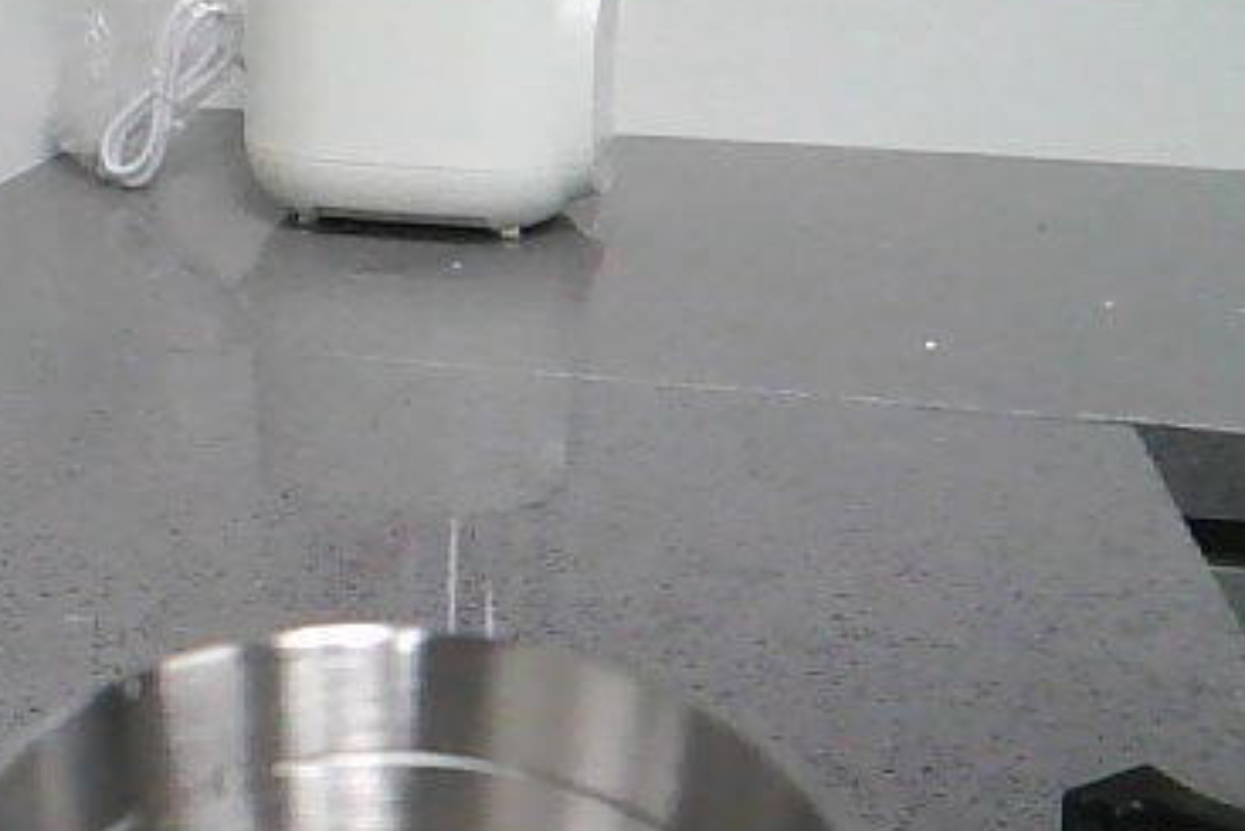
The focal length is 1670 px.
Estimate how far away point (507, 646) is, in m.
0.106
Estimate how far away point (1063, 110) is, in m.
1.223
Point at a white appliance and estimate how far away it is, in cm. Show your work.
Location: (432, 5)
Edge pixels: (245, 50), (612, 50)
Size in the image = 612 - 245 = 367 px
Physical size: about 20.8 cm
Distance from the camera = focal length * physical size / size in the image = 1670 * 20.8 / 367 = 94.6 cm
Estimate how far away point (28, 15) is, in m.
1.046
